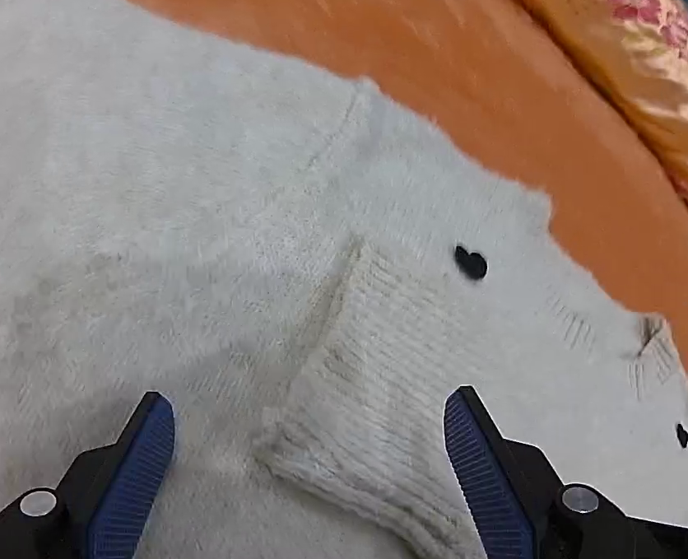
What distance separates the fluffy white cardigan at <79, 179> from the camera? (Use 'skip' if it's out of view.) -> 128 mm
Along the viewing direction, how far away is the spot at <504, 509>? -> 81 mm
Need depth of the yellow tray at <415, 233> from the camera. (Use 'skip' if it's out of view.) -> skip
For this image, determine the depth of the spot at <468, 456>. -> 104 mm
